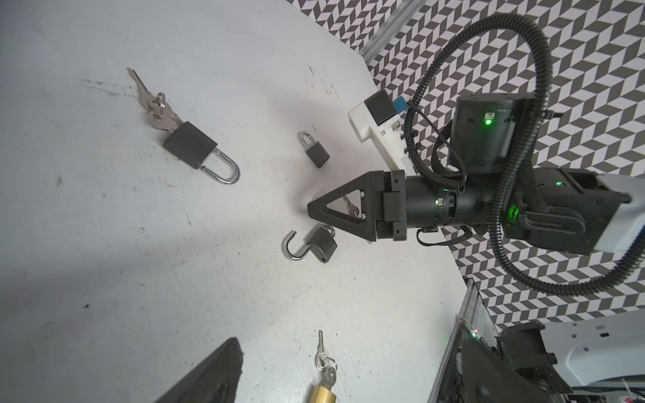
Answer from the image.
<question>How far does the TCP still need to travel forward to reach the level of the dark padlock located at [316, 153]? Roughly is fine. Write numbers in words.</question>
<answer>Twenty-seven centimetres</answer>
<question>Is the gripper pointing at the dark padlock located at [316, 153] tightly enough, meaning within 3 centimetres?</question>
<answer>Nope</answer>
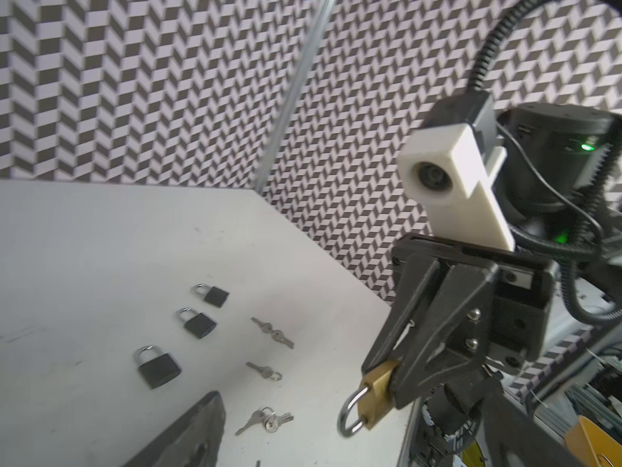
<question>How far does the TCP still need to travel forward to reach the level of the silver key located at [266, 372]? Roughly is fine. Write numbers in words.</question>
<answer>Twenty-one centimetres</answer>
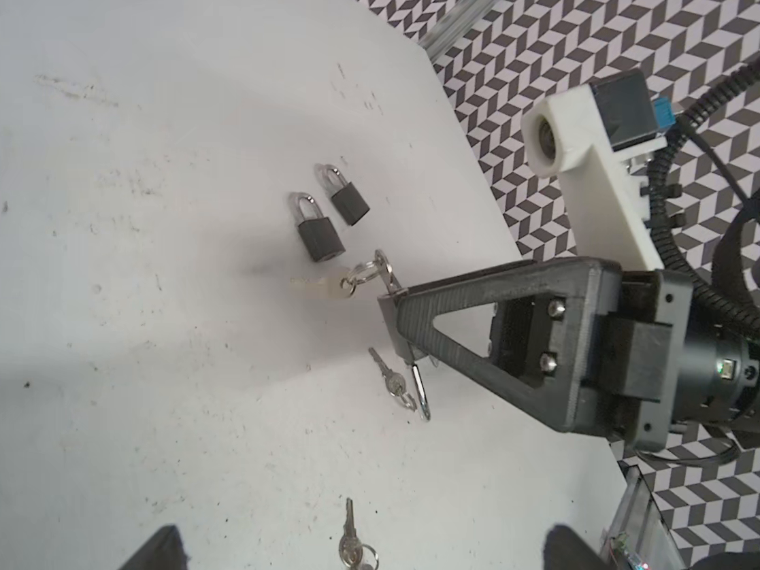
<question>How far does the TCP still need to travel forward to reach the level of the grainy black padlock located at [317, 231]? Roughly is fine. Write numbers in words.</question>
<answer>Twenty-six centimetres</answer>
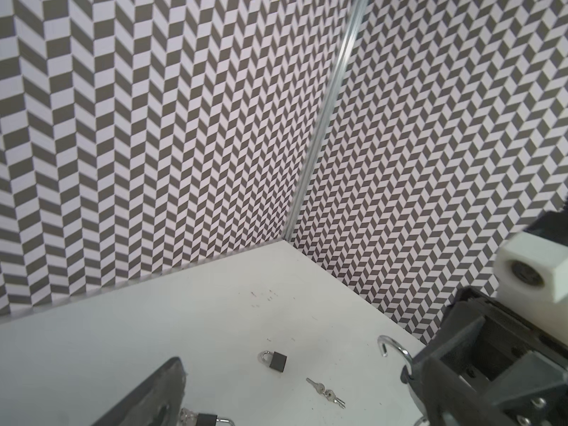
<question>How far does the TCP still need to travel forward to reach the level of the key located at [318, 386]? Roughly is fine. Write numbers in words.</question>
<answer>Twenty-three centimetres</answer>
